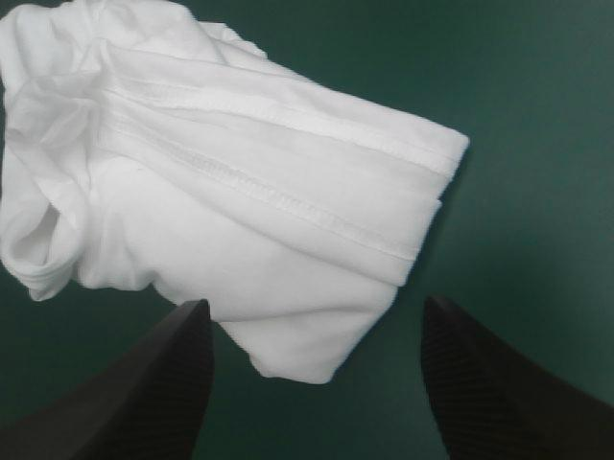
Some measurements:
Prompt: I'd like to know which is nearer the camera: the point at (287, 415) or the point at (606, 28).
A: the point at (287, 415)
B: the point at (606, 28)
Response: B: the point at (606, 28)

Prompt: Say which is nearer to the lens: the point at (550, 402) or the point at (538, 124).
A: the point at (550, 402)
B: the point at (538, 124)
Response: A: the point at (550, 402)

Prompt: What's the camera's distance to the point at (475, 245)?
A: 11 cm
B: 39 cm
C: 20 cm
Response: C: 20 cm

